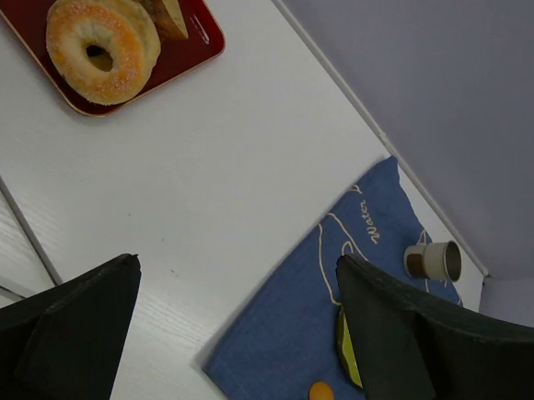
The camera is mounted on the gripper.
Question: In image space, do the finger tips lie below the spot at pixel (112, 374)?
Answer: No.

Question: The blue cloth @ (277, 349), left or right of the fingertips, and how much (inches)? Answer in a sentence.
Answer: Relative to the jaws, the side-to-side position of the blue cloth @ (277, 349) is 1.6 in right.

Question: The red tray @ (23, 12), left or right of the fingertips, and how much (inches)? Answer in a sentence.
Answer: Relative to the jaws, the side-to-side position of the red tray @ (23, 12) is 8.6 in left.

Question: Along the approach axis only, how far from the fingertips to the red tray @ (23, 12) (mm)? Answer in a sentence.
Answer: Along the gripper's pointing direction, the red tray @ (23, 12) lies ahead of the fingertips by 303 mm.

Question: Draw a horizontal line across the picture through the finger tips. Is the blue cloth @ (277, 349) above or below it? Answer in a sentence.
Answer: In the picture, the blue cloth @ (277, 349) is below the finger tips.

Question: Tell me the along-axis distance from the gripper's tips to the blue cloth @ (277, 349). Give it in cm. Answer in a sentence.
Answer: Depth-wise, along the approach, the blue cloth @ (277, 349) lies in front of the fingers by 9.0 cm.

